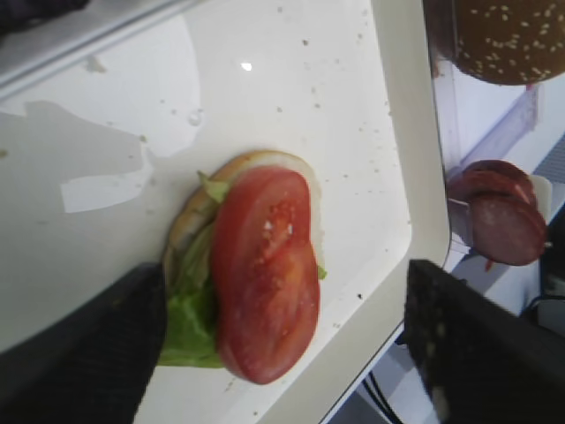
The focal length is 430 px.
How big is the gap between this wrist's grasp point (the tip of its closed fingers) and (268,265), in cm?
5.4

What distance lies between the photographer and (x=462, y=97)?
1.012 ft

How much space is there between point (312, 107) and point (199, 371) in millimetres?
138

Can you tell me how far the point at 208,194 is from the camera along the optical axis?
165 mm

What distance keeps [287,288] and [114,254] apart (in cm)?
7.1

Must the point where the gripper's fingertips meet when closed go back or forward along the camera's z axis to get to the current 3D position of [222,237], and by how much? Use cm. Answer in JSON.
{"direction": "forward", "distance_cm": 3.3}

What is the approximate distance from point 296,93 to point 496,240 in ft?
0.58

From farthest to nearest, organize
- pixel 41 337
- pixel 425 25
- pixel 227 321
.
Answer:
pixel 425 25
pixel 227 321
pixel 41 337

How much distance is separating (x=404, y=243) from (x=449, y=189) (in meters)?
0.05

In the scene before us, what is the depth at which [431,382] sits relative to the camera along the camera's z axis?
0.342ft

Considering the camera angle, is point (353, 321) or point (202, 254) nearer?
point (202, 254)

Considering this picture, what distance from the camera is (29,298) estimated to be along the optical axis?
0.483ft

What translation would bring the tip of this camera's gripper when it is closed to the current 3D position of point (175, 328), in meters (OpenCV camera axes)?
(-0.040, 0.022, 0.036)

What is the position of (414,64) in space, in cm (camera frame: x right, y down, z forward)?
(6.9, -6.6, 22.9)

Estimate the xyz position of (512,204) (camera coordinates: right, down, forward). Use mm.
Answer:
(139, 8, 265)

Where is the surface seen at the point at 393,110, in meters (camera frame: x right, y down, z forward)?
(0.064, -0.047, 0.253)

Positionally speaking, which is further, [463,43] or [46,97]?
[463,43]

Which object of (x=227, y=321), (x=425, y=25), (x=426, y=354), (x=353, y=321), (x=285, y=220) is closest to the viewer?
(x=426, y=354)

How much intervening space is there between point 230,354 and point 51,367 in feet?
0.34

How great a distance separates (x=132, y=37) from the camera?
14.7 centimetres

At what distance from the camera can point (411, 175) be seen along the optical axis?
0.906ft

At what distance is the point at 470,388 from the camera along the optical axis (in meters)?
0.09

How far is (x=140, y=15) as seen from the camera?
103 mm

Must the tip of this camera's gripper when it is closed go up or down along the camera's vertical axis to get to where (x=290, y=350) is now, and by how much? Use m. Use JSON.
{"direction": "down", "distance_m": 0.043}

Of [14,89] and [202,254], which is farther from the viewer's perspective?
[202,254]

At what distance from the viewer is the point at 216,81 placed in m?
0.17
